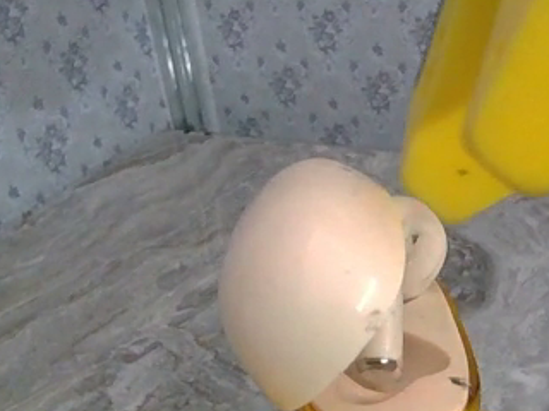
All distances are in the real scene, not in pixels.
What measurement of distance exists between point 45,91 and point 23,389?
1.113ft

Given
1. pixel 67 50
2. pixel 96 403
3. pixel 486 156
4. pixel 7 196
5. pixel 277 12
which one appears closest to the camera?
pixel 486 156

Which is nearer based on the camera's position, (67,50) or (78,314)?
(78,314)

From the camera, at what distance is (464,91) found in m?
0.136

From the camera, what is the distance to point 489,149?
0.091 m

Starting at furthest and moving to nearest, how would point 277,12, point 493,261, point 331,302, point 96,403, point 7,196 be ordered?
1. point 277,12
2. point 7,196
3. point 493,261
4. point 96,403
5. point 331,302

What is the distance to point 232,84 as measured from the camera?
826 mm

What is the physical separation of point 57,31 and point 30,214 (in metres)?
0.179

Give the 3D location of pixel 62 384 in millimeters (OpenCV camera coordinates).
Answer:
(-128, 110, 432)

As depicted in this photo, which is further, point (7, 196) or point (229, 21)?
point (229, 21)

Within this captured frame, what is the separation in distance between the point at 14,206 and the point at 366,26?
38.9 centimetres

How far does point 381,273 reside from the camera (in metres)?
0.068

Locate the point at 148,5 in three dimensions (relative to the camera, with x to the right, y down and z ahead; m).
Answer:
(-0.140, -0.226, 0.789)

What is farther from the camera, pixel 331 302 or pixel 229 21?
pixel 229 21

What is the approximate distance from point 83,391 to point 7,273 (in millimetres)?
176

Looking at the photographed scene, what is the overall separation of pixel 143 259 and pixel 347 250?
0.496 meters

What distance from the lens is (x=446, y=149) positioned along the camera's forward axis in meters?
0.134

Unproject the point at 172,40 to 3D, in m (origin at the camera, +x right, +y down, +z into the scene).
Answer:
(-0.116, -0.193, 0.810)

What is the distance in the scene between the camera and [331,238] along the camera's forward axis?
0.069m

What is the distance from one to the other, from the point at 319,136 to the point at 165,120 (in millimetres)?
192

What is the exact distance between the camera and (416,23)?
0.679m

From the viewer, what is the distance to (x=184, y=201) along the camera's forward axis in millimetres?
632

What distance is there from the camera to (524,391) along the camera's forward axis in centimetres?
36.3
